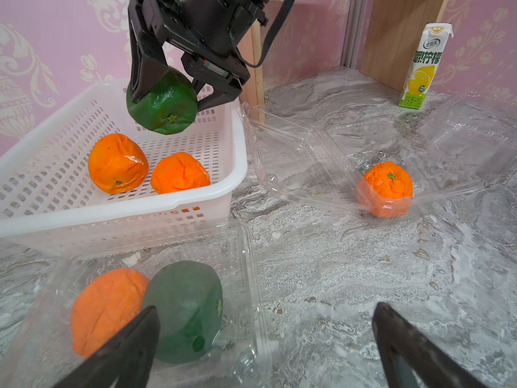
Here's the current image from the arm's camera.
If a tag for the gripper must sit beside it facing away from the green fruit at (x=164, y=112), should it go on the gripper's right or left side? Right.
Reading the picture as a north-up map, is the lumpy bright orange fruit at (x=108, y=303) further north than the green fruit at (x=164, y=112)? No.
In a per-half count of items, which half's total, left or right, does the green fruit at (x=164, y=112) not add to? Right.
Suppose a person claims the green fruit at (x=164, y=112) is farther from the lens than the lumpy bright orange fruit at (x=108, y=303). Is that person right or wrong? Right.
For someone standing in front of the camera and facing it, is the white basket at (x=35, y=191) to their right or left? Right.
